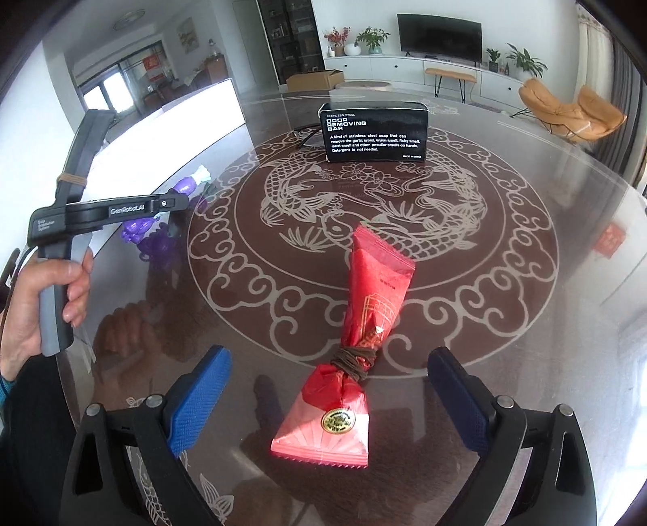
The depth of the red packet located at (356, 344) is 11.5cm.
Taking depth into account, the red packet located at (356, 344) and the black odor removing bar box located at (373, 132) are 20.4cm apart.
From the viewpoint, pixel (301, 89) is farther than the black odor removing bar box located at (373, 132) by approximately 212.6cm.
Pixel (156, 268) appears at a camera distance of 20.5cm.
The Euclidean distance from pixel (526, 368) to pixel (352, 440) measures 11.0cm.
The direct distance between pixel (156, 268) and pixel (371, 310) works out to 21.3cm.
The distance from the camera to pixel (255, 270) exceeds that to pixel (371, 310) by 6.5cm.
